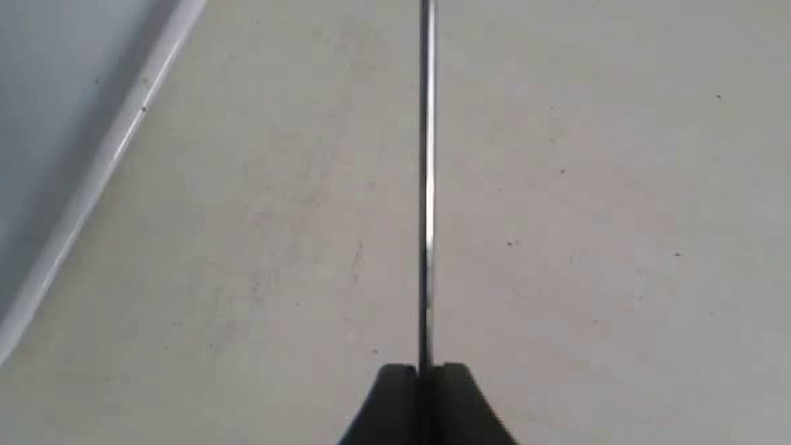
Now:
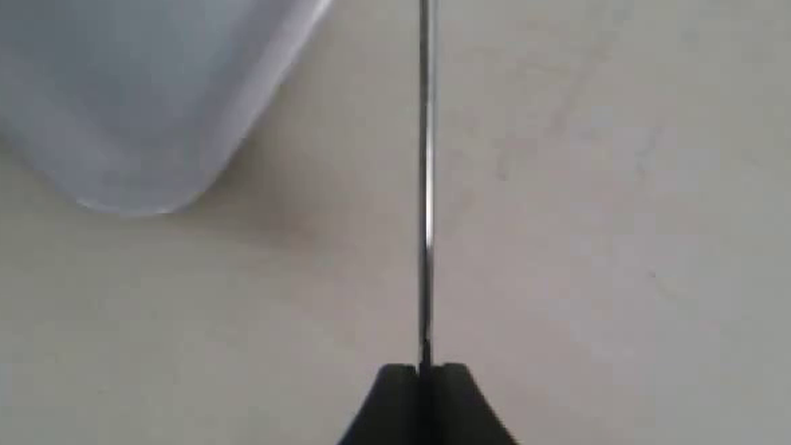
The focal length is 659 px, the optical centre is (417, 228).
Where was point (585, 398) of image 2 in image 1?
out of view
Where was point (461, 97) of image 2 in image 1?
[215, 243]
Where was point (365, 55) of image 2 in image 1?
[132, 224]
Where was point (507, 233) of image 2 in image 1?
[268, 341]
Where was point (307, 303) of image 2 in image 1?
[112, 435]
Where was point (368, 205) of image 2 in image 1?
[152, 342]
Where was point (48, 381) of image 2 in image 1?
out of view
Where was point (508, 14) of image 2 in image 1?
[239, 178]
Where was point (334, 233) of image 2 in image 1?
[127, 371]
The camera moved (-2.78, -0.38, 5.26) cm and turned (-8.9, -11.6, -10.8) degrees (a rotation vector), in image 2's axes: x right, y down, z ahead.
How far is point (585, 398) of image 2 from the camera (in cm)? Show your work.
Same point in image 1: out of view, so can't triangulate
Estimated depth ~ 15.4 cm
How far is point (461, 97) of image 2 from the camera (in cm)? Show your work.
Same point in image 1: (215, 243)
Lens distortion: small
With the camera's turn undone = (215, 243) rotated by (8.9, 11.6, 10.8) degrees = (362, 117)
Parallax in x = 362 - 461 = -99 px
Pixels from centre = 362 - 417 = -55 px
Depth = (focal length * move right - pixels from centre * move ahead) / parallax = (659 * (-2.78) - (-55) * 5.26) / (-99) = (-1832.02 - (-289.3)) / (-99) = -1542.72 / (-99) = 15.6 cm
